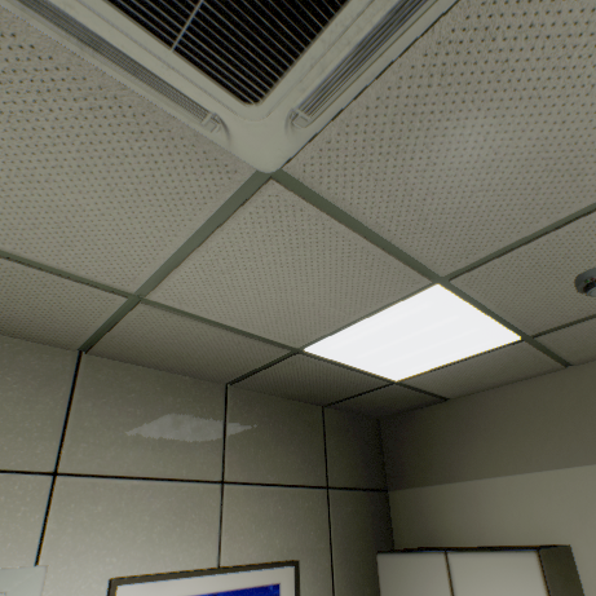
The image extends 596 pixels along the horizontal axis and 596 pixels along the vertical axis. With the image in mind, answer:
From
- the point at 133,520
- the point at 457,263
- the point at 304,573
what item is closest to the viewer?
the point at 457,263

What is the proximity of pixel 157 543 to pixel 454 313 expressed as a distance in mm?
2111

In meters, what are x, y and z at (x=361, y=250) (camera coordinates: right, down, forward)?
(0.26, -0.19, 1.69)

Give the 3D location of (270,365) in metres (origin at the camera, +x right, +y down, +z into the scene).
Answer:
(-0.18, 0.46, 2.76)

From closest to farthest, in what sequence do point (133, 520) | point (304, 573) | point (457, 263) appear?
point (457, 263) < point (133, 520) < point (304, 573)

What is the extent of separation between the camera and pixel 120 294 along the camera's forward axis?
1.96 m

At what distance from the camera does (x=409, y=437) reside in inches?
148

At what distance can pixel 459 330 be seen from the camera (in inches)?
92.9

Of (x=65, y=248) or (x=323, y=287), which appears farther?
(x=323, y=287)

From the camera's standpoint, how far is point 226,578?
244cm

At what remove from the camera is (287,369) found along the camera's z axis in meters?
2.80

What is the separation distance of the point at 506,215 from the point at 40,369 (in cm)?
241

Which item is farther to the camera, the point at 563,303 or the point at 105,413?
the point at 105,413

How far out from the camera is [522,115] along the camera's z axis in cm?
119

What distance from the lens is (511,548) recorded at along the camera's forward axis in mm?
2413

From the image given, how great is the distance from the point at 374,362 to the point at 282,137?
1.90 metres

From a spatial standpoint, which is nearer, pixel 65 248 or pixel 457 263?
pixel 65 248

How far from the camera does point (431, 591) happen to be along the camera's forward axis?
2.58 m

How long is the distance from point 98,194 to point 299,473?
253 cm

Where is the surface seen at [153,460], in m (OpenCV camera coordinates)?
(-0.88, 1.00, 2.47)

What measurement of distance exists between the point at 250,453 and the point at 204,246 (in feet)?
6.07

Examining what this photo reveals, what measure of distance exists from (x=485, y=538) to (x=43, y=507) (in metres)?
2.98

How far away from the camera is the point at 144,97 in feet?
3.72
